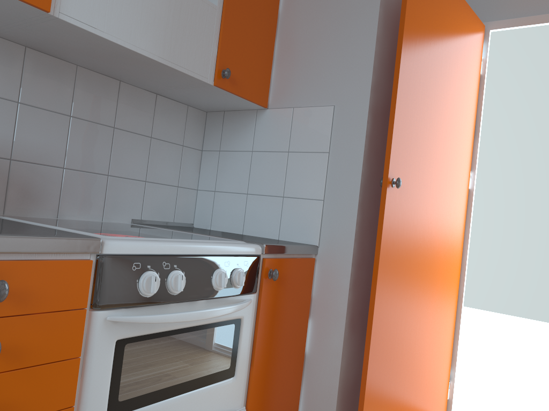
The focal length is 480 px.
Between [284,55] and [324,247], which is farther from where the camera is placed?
[284,55]

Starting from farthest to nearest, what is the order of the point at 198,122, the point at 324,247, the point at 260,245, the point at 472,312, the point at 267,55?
1. the point at 472,312
2. the point at 198,122
3. the point at 267,55
4. the point at 324,247
5. the point at 260,245

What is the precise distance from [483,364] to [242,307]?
7.94m

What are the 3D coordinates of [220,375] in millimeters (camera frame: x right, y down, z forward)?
(-119, 523, 1411)

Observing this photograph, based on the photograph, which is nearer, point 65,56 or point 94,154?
point 65,56

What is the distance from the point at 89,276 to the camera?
3.35 feet

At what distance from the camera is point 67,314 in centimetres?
98

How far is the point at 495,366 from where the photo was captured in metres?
7.92

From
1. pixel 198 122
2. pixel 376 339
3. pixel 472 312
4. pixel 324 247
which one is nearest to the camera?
pixel 376 339

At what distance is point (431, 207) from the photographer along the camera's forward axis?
6.56 ft

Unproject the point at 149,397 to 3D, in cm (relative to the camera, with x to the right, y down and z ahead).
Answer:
(-28, 49, 119)

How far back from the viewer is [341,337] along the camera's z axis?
1.75 m

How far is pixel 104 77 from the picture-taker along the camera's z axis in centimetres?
179

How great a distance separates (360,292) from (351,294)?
0.08 m

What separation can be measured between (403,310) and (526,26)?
1.53m

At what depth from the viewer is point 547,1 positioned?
2.27 metres

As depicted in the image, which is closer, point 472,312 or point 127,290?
point 127,290

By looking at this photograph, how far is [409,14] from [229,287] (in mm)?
1174

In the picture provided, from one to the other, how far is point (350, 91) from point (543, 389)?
23.2 feet

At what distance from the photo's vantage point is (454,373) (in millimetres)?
2328

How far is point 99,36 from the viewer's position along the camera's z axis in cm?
136

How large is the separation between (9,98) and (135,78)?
1.47 feet

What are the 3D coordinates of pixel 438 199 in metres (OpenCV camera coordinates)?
(0.77, 0.00, 2.06)
